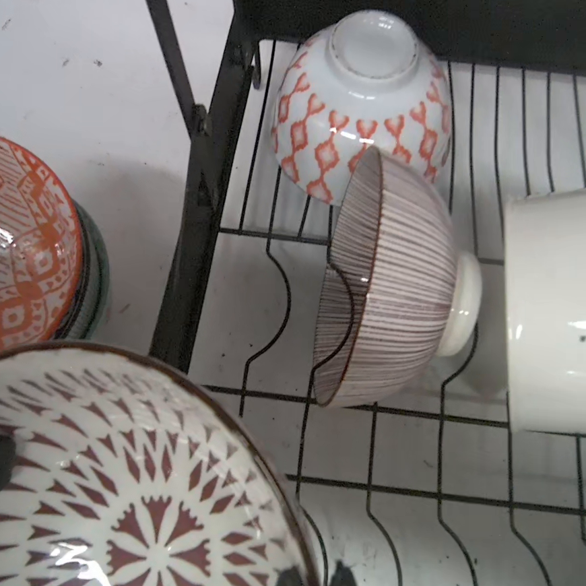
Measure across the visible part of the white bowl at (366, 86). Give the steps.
Actual span ≈ 10.1 cm
Edge pixels: (273, 123), (448, 85)
Apparent span = √((448 − 273)² + (123 − 85)²) = 179 px
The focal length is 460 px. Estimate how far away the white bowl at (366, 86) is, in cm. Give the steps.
Distance = focal length × actual span ÷ apparent span = 460 × 10.1 ÷ 179 = 26.0 cm
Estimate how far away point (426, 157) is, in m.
0.259
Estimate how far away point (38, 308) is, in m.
0.234
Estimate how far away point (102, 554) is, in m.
0.139
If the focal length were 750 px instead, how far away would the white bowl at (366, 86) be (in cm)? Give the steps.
Distance = focal length × actual span ÷ apparent span = 750 × 10.1 ÷ 179 = 42.3 cm
